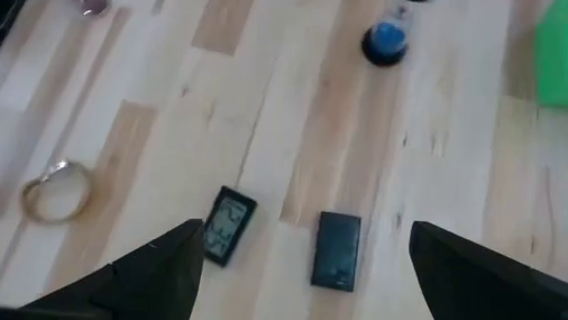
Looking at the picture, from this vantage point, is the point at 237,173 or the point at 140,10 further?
the point at 140,10

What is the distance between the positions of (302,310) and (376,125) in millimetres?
182

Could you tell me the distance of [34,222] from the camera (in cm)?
31.6

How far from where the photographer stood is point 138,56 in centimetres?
36.6

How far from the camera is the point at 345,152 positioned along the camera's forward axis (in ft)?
1.126

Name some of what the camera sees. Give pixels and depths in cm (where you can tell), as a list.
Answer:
- hourglass-like cylinder [392, 26]: 35.3 cm
- ring [56, 190]
- black block [338, 252]: 30.1 cm

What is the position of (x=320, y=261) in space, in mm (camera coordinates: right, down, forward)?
(30, 83, 299)

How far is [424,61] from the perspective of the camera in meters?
0.373

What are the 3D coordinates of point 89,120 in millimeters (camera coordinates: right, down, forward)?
(-187, -38, 345)

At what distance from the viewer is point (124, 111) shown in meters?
0.349

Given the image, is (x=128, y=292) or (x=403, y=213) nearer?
(x=128, y=292)

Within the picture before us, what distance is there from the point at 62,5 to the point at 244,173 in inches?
10.54

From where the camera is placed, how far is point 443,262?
8.9 centimetres

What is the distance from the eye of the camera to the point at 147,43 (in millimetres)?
371

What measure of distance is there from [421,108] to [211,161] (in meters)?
0.208

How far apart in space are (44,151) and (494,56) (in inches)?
17.74

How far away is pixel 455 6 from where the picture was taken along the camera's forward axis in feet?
1.288

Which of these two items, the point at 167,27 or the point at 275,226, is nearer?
the point at 275,226
